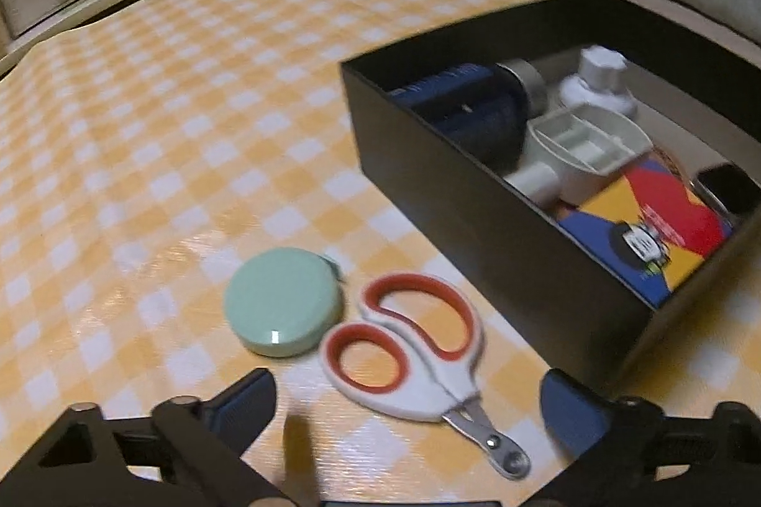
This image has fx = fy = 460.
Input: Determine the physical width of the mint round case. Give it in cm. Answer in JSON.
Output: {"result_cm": 5.1}
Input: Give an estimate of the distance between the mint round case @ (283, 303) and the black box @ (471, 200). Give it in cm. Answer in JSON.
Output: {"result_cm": 8.4}
